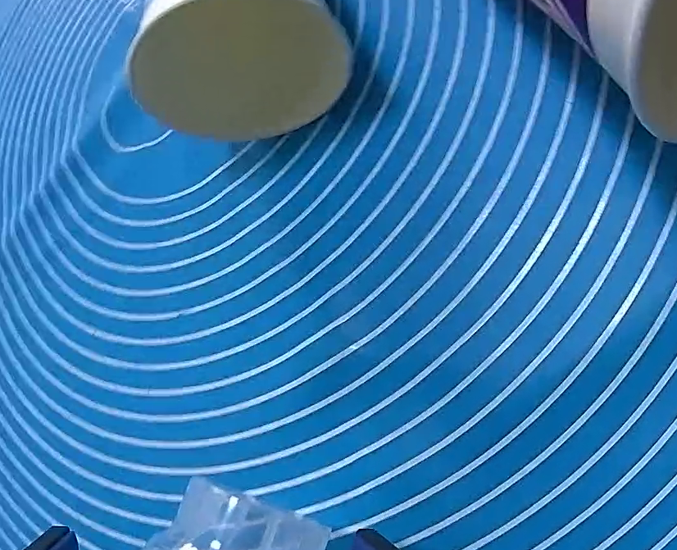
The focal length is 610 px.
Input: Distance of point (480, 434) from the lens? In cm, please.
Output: Around 15.8 cm.
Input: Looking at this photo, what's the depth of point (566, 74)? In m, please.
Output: I'd say 0.167 m.
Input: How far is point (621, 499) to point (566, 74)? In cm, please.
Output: Best guess: 11.7 cm.
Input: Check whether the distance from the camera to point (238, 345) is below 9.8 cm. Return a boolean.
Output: False
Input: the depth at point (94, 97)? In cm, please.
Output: 27.3 cm from the camera.
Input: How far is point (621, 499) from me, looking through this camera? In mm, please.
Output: Estimated at 135 mm.
